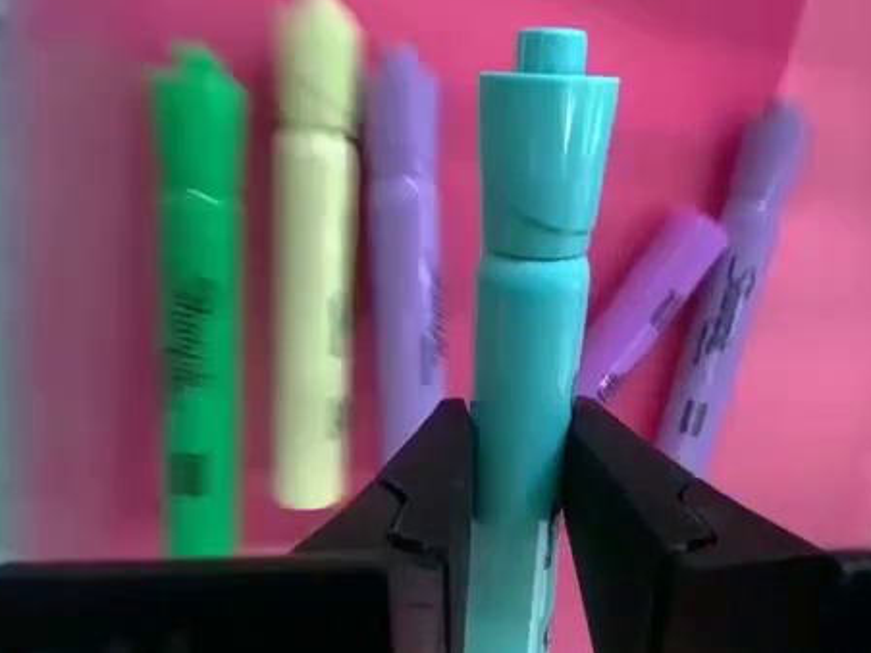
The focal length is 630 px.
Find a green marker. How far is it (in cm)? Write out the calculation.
Pixel: (199, 93)
Edge pixels: (162, 301), (237, 301)
Span in the image = 237 - 162 = 75 px
Physical span ≈ 1.6 cm
Distance from the camera = focal length · physical span / span in the image = 630 · 1.6 / 75 = 13.4 cm
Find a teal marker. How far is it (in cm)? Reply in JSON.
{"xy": [546, 104], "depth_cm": 7.5}
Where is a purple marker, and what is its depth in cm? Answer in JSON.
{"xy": [777, 135], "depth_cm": 17.8}
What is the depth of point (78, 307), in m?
0.15
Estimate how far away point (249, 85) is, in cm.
14.4
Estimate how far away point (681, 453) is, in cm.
20.2
